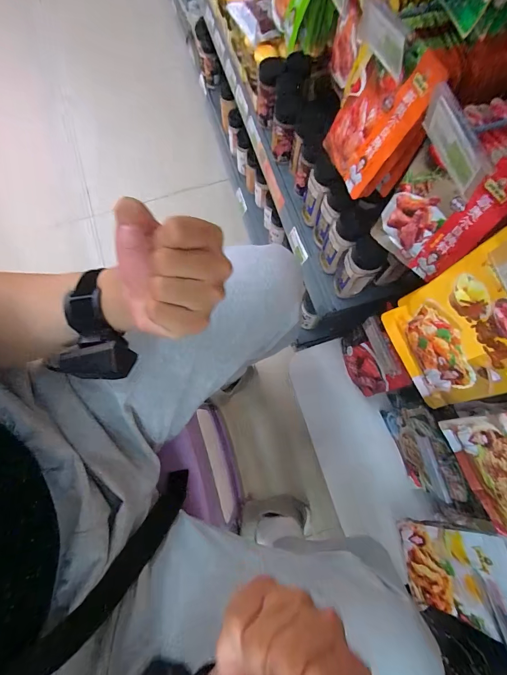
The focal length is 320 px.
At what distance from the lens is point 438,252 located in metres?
0.424

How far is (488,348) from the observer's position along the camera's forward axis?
1.220 feet

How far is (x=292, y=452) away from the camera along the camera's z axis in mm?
919

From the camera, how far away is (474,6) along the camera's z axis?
0.899 ft

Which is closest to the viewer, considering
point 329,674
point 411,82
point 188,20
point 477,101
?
point 329,674

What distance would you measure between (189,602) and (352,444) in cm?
62.6

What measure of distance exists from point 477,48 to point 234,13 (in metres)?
0.567

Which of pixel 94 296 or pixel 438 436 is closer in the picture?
pixel 94 296

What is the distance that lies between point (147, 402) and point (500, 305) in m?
0.416

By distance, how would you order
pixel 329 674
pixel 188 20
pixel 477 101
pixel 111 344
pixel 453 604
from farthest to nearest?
pixel 188 20 > pixel 453 604 > pixel 477 101 > pixel 111 344 > pixel 329 674

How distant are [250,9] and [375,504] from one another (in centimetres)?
110.3

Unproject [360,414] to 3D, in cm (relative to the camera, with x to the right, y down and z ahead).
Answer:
(29.1, 21.0, 88.6)

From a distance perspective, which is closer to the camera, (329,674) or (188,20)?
(329,674)

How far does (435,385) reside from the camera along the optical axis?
0.446 metres

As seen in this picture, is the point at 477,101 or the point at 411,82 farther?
the point at 411,82

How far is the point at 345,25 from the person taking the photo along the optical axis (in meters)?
0.474

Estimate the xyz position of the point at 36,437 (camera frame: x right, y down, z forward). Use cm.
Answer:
(-23.4, 10.9, 35.1)

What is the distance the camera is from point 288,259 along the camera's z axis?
1.384ft

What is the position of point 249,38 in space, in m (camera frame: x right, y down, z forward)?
(-0.009, -0.602, 0.651)

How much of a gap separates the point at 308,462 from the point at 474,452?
53.3 cm

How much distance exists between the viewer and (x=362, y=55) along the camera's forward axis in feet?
1.462

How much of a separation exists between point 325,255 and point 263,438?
0.564 metres

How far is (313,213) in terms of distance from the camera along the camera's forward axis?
0.647 metres
